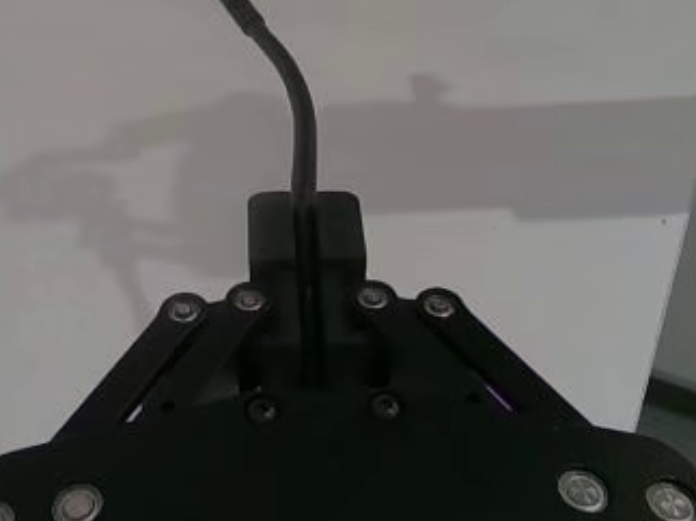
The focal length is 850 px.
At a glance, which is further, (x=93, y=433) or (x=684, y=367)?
(x=684, y=367)

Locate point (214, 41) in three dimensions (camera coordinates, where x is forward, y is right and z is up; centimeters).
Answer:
(39.7, -6.4, 10.5)

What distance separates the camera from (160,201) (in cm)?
32.3

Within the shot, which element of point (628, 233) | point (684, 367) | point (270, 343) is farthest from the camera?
point (684, 367)

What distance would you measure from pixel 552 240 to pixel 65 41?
10.00 inches

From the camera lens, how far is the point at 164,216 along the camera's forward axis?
1.042 ft

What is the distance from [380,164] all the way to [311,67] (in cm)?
7.3

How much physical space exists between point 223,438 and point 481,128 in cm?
25.4

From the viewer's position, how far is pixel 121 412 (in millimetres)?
129

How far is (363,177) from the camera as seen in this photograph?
327mm

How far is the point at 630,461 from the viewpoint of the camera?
111mm

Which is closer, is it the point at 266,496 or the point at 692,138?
the point at 266,496

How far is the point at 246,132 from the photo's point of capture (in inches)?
13.73

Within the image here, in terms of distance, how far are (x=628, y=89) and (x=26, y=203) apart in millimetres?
250

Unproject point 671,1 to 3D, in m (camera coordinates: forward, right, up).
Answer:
(0.401, 0.152, 0.123)

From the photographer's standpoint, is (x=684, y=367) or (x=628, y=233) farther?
(x=684, y=367)

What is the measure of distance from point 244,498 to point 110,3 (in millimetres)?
377

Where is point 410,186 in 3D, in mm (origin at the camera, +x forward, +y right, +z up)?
(324, 23, 29)

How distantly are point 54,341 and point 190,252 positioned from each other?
5.6 cm

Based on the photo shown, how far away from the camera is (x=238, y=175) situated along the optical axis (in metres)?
0.33

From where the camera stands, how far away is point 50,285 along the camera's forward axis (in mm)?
296

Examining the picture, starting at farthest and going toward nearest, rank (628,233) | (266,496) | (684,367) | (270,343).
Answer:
(684,367)
(628,233)
(270,343)
(266,496)

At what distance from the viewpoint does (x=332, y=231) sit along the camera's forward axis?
16.1 cm
